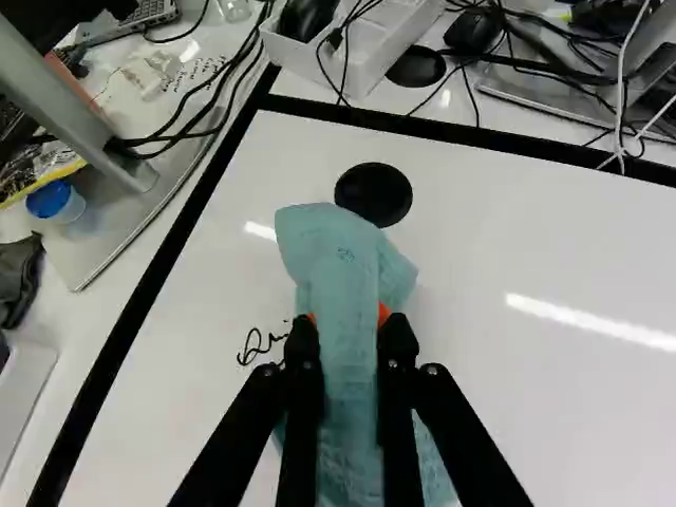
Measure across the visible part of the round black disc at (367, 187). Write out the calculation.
Real size ≈ 8.8 cm
Edges: (343, 174), (409, 209)
Apparent size = sqrt((409 - 343)^2 + (209 - 174)^2) = 75 px
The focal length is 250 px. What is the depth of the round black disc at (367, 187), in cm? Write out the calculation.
Distance from the camera = focal length * real size / apparent size = 250 * 8.8 / 75 = 29.3 cm
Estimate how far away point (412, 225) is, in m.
0.276
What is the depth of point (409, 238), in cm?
27.2
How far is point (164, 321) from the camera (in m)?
0.249
